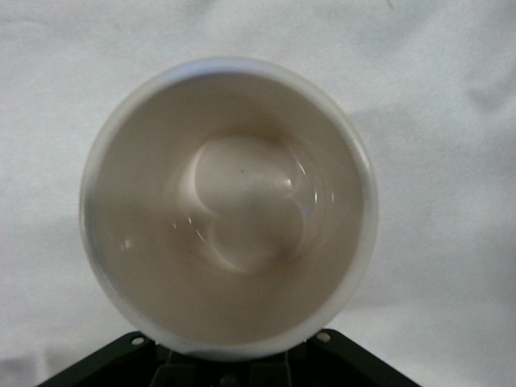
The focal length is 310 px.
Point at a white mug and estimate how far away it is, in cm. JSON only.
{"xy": [230, 201], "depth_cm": 18.2}
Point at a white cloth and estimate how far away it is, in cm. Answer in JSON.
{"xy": [420, 72], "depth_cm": 18.8}
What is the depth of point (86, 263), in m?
0.216
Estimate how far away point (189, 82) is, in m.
0.113
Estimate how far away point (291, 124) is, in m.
0.168
